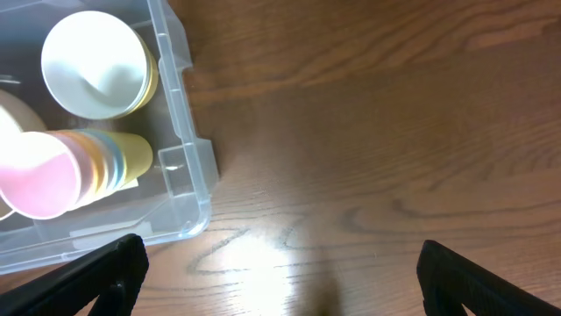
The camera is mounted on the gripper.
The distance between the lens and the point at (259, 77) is 386 millimetres.
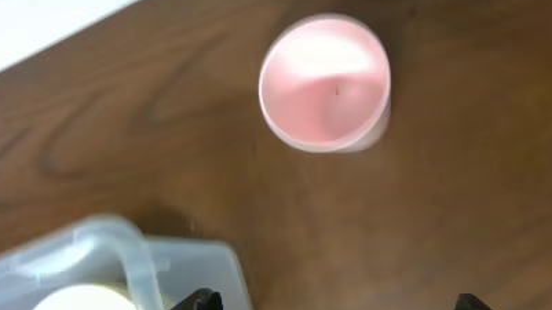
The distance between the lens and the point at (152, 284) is 219 millimetres.
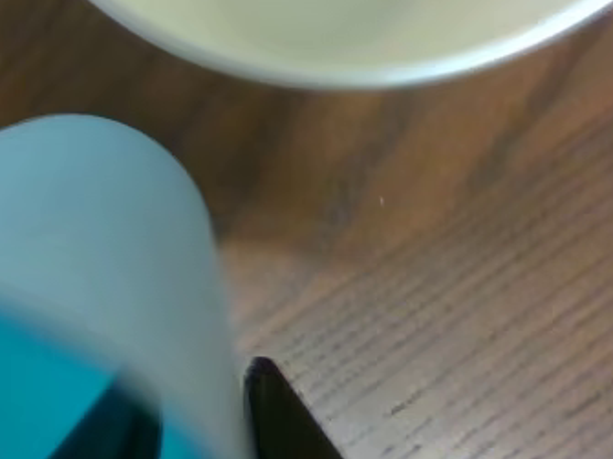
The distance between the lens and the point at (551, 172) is 140 millimetres.
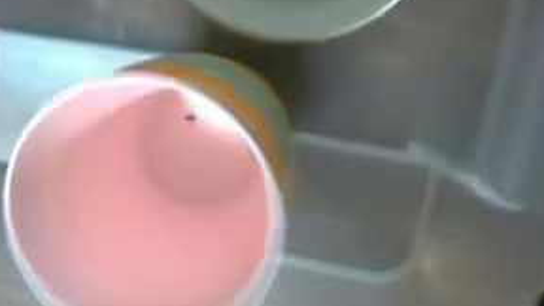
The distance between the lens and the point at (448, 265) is 335 millimetres.
